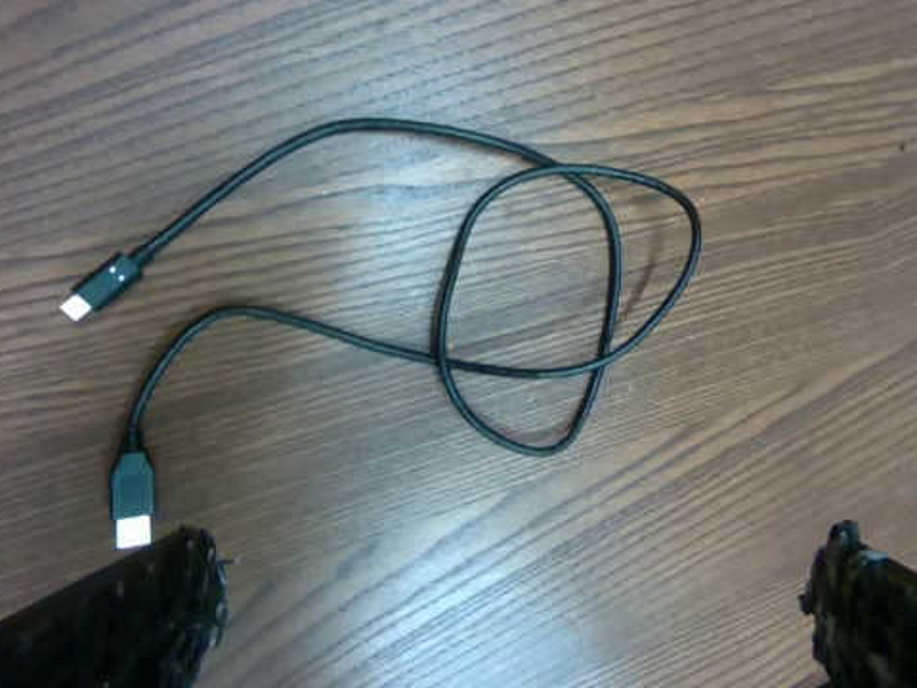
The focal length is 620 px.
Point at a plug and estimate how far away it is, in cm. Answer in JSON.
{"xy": [104, 285], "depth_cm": 24.0}
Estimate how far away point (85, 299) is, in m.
0.239
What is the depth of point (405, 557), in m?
0.301
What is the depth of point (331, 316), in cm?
27.5
